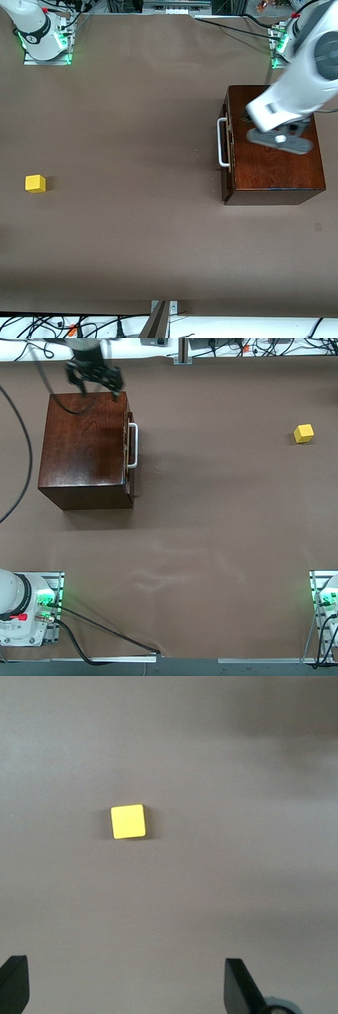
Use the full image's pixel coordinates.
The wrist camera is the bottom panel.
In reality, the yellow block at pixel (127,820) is 53 millimetres wide.
